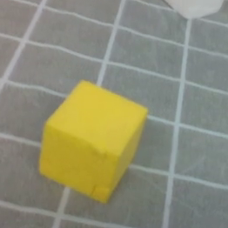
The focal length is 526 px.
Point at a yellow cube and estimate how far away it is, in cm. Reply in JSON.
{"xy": [91, 140], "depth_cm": 21.9}
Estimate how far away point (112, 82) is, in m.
0.299
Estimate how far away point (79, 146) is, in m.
0.221
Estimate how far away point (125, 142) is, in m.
0.224
